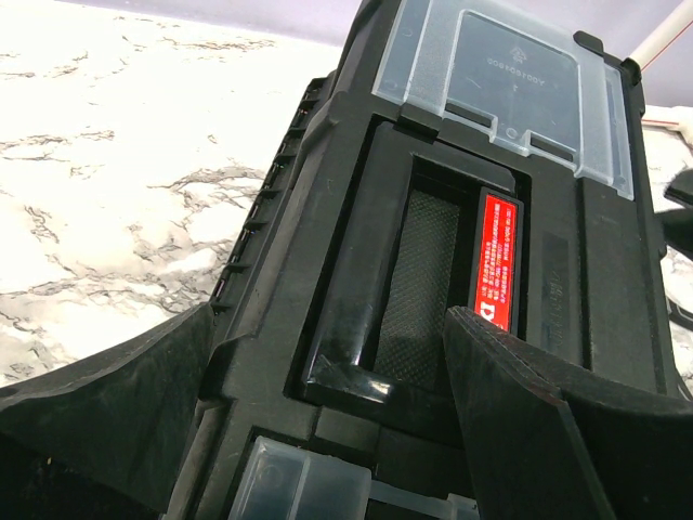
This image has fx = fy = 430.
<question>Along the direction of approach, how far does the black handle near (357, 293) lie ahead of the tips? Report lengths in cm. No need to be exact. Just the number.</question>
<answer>1</answer>
